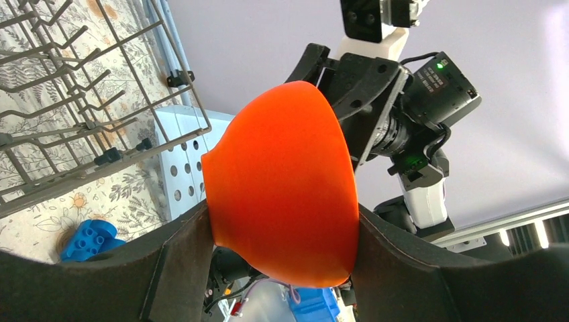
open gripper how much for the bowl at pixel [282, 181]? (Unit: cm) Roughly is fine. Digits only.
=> 6
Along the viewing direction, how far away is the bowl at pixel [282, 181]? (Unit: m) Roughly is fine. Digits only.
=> 0.12
